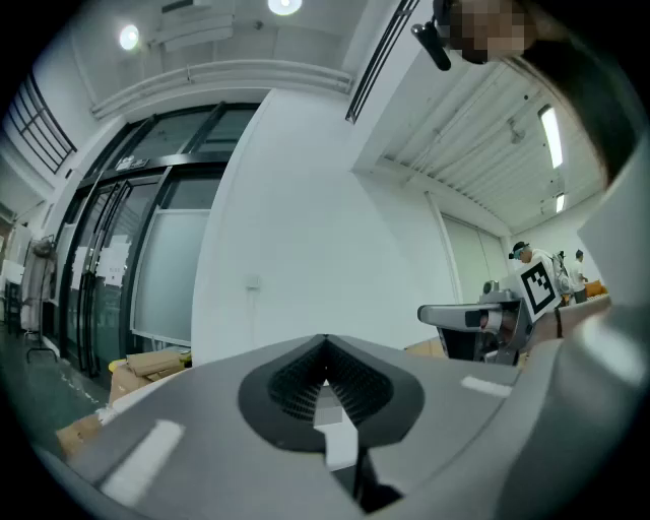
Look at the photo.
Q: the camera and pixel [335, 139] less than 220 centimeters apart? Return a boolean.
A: True
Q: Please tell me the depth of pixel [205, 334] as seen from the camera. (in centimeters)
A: 70.3 centimeters
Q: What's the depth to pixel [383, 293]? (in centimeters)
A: 109.6 centimeters
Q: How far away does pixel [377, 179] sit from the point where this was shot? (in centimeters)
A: 153.2 centimeters
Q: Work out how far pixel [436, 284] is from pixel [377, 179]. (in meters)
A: 1.265 meters
